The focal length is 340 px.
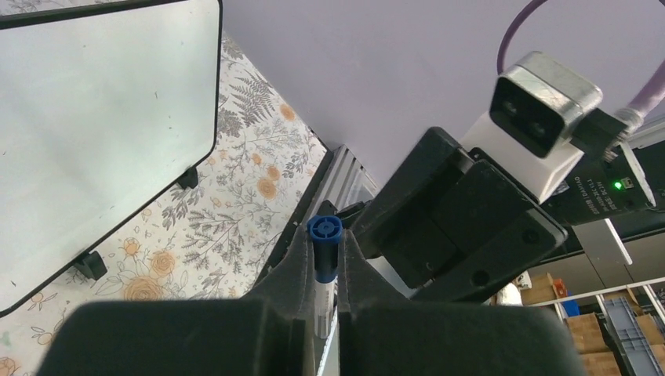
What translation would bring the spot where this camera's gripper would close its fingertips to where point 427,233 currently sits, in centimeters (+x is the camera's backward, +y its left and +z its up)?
(-5.5, -5.9, -0.7)

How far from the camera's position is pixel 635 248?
370.6 cm

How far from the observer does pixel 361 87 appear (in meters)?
0.74

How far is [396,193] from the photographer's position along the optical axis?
19.9 centimetres

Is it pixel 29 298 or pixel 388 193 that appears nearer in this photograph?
pixel 388 193

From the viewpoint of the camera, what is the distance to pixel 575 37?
1.892 ft

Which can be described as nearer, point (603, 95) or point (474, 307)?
point (474, 307)

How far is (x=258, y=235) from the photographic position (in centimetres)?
51.6

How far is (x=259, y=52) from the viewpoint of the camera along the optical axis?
73.8cm

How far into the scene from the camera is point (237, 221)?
49.7cm

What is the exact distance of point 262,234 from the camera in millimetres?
523

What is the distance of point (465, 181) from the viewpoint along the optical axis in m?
0.19

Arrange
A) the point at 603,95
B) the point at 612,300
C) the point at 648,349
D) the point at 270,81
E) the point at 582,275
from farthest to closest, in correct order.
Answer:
the point at 582,275
the point at 612,300
the point at 648,349
the point at 270,81
the point at 603,95

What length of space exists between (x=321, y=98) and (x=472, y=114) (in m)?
0.33

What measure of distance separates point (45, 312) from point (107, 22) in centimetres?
25.4

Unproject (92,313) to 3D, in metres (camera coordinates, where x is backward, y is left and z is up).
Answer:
(-0.033, 0.024, -0.012)

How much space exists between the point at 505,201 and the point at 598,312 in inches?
164.16

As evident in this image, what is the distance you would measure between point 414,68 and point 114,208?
592mm

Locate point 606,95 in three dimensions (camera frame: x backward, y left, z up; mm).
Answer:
(-620, -507, 178)

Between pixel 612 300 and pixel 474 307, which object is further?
pixel 612 300

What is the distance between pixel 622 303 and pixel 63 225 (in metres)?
4.26

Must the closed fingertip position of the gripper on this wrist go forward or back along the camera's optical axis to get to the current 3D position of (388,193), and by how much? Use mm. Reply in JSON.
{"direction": "forward", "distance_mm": 52}

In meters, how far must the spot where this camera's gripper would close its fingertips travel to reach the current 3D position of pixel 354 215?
0.37

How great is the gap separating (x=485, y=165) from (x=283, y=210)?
436 millimetres

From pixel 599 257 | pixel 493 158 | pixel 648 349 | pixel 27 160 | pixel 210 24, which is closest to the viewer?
pixel 493 158

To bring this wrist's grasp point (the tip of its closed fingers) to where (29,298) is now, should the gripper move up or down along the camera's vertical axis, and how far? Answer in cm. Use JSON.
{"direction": "down", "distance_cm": 7.0}

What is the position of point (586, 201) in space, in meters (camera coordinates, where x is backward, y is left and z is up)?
(-0.218, -0.165, -0.007)
